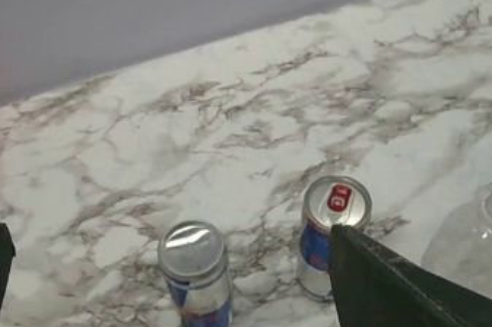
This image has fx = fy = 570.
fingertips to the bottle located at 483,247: 11.3 in
